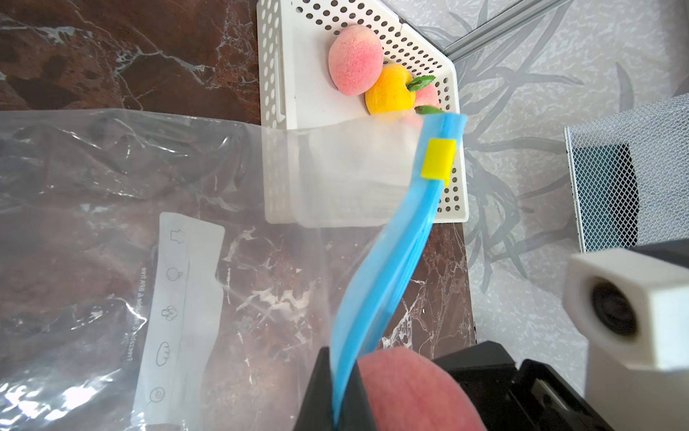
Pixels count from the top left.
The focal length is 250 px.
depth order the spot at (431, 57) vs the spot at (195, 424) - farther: the spot at (431, 57)
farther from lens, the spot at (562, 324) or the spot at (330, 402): the spot at (562, 324)
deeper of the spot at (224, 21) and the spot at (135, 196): the spot at (224, 21)
